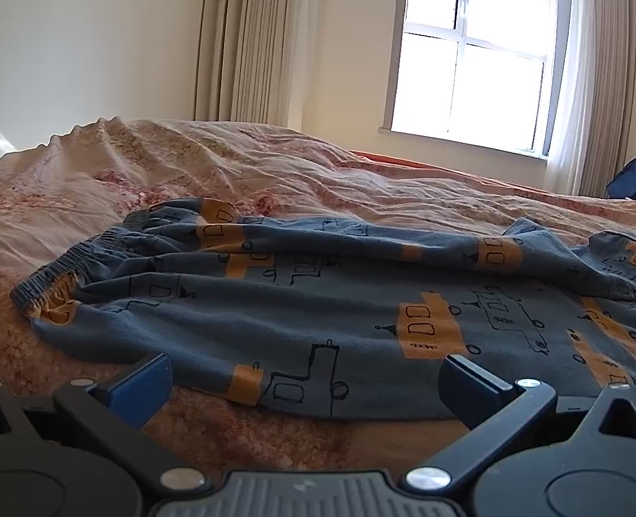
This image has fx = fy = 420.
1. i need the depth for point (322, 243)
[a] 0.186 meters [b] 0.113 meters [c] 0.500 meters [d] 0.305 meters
d
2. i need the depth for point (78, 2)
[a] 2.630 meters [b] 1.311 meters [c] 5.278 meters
b
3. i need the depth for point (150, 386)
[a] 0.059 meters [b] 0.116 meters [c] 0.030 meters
b
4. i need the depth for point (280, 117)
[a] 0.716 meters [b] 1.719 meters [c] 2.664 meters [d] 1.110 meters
c
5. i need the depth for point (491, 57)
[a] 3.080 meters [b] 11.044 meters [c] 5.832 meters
a
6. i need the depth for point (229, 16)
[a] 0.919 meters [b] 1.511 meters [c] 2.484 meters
c
